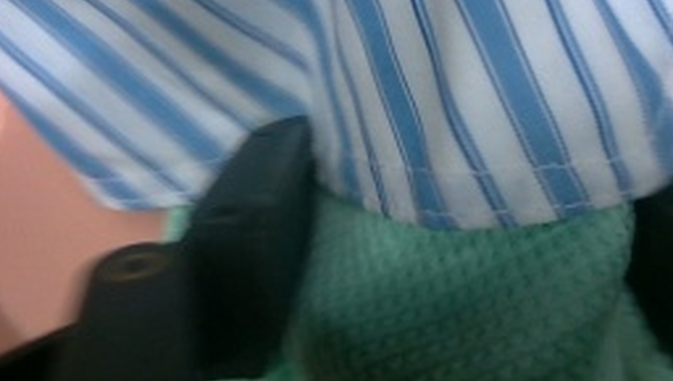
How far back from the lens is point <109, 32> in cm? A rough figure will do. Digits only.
10
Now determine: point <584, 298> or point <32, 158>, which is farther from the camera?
point <32, 158>
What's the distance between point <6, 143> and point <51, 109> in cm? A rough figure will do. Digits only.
3
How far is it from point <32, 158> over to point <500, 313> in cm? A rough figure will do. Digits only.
10
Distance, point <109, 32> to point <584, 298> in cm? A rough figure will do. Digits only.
8
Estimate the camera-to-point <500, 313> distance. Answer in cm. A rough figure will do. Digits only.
7
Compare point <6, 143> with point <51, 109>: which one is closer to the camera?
point <51, 109>
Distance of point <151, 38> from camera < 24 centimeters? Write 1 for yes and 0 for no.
1
